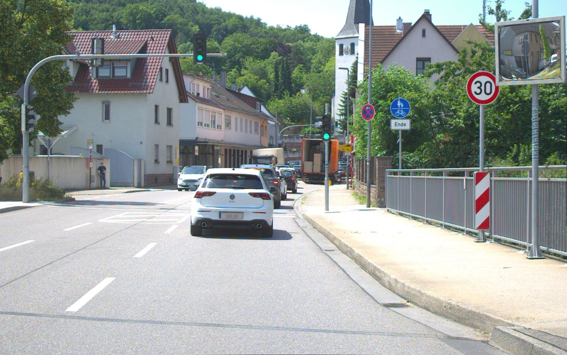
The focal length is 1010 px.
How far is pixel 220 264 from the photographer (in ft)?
49.9

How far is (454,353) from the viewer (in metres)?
8.07

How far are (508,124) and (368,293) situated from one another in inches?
908

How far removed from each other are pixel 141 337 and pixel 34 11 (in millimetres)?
32917

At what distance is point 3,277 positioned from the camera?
12.9 m

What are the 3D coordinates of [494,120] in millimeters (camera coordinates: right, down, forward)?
(7145, -1768, 33937)

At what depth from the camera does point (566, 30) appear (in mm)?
13883

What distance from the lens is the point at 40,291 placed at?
11626mm

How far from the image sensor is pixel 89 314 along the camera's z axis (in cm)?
996

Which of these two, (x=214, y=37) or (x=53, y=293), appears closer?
(x=53, y=293)

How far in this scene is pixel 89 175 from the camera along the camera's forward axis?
60.9m

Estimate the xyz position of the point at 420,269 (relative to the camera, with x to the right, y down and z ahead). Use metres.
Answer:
(1.83, 1.25, 13.27)

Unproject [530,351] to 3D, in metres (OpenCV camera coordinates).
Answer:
(1.90, 1.34, 7.71)

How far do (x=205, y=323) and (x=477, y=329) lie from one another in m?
2.53

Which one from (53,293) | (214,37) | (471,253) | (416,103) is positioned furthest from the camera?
(214,37)

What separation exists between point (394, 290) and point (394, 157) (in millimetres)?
22984

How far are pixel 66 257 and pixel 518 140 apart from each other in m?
21.2

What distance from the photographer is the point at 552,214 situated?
47.8ft

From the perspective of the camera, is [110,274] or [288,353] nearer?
[288,353]

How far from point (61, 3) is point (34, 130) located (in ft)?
27.6

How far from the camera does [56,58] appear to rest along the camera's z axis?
128ft

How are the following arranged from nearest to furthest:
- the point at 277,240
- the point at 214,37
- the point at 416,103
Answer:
the point at 277,240
the point at 416,103
the point at 214,37

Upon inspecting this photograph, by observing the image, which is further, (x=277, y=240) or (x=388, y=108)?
(x=388, y=108)
